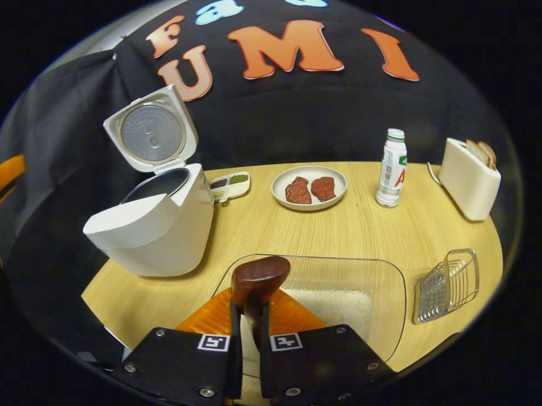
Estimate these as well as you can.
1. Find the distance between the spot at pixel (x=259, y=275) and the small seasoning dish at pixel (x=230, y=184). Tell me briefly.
Approximately 531 mm.
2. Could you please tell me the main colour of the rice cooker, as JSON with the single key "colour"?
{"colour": "white"}
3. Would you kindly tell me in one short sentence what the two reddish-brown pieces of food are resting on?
The two reddish-brown pieces of food are on a round white plate.
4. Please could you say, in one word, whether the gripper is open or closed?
Closed
